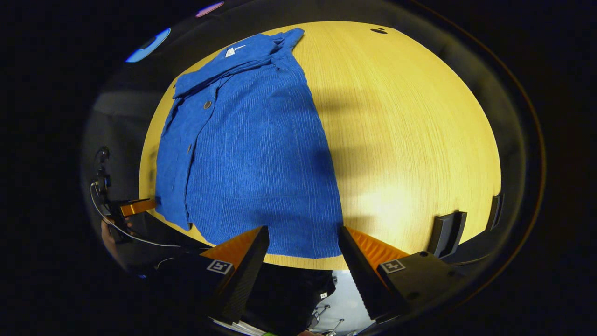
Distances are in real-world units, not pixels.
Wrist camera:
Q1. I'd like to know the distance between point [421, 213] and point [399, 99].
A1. 0.174 meters.

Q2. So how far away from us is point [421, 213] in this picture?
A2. 0.126 meters.

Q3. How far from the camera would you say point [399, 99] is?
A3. 0.150 meters.

